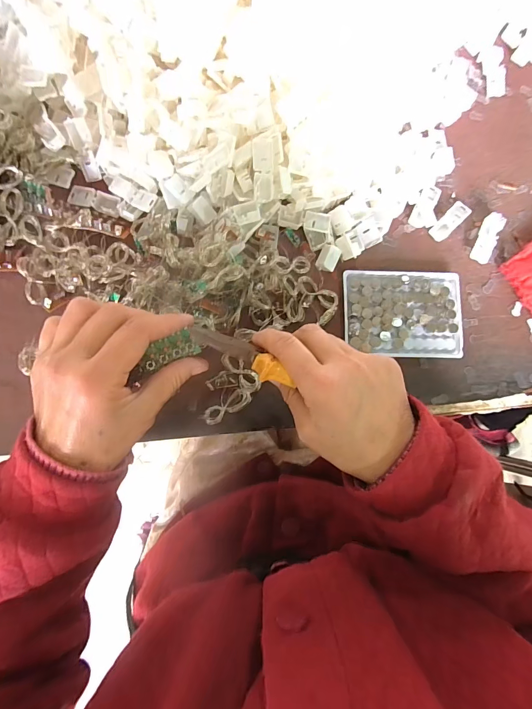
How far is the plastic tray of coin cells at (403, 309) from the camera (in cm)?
38.0
